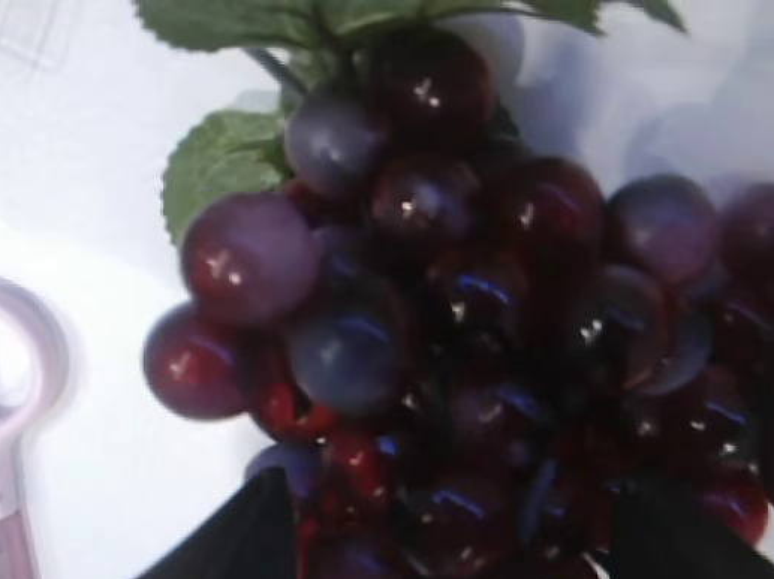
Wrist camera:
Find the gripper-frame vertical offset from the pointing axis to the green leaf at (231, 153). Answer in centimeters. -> You'd move 4.4 centimeters up.
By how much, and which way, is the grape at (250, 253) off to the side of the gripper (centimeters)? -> 2.5 centimeters to the left or so.
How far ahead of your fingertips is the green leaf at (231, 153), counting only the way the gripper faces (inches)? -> About 2.2 inches.
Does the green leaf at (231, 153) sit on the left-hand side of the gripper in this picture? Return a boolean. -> true
